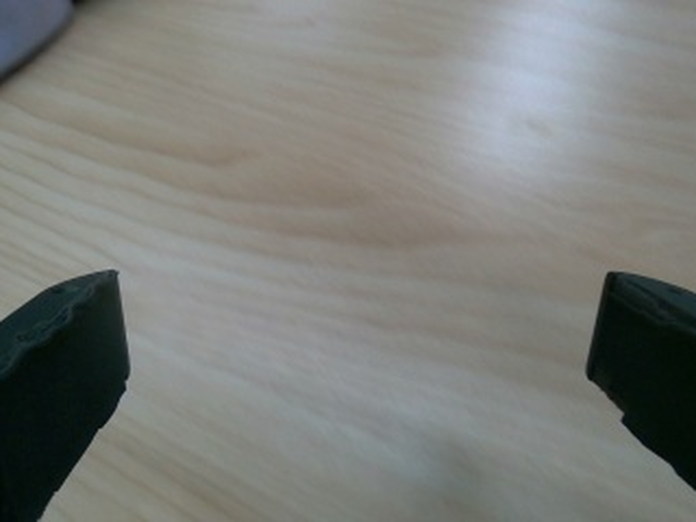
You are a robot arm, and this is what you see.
Is pixel <27, 203> or pixel <33, 53> the nearer one?
A: pixel <33, 53>
B: pixel <27, 203>
Answer:
B
Is pixel <51, 83> or pixel <309, 394> the nearer one?
A: pixel <51, 83>
B: pixel <309, 394>
Answer:
B
Is pixel <657, 140> or pixel <549, 314> the nearer one?
A: pixel <549, 314>
B: pixel <657, 140>
Answer:
A
